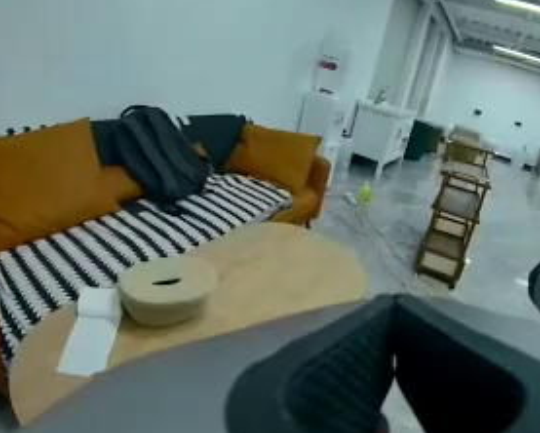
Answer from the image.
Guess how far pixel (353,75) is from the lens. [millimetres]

2610

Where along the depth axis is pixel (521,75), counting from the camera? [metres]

2.873

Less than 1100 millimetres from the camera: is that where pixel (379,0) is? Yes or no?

No

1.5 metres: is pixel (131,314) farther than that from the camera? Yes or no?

No

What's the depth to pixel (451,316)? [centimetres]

8.2

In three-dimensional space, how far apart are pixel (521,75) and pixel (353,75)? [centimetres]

290.2

